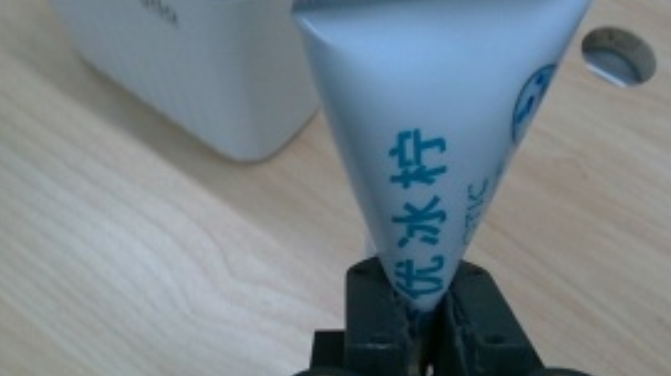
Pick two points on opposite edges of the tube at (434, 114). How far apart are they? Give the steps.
Actual span ≈ 2.9 cm
Opposite edges: (307, 51), (510, 153)
Apparent span = √((510 − 307)² + (153 − 51)²) = 227 px
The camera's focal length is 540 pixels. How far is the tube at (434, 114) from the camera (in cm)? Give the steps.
Depth = focal length × actual span / apparent span = 540 × 2.9 / 227 = 6.9 cm
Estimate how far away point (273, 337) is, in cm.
25.2
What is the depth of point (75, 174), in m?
0.276
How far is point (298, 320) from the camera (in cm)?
25.7
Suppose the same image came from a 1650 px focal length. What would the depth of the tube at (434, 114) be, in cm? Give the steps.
Depth = focal length × actual span / apparent span = 1650 × 2.9 / 227 = 21.1 cm
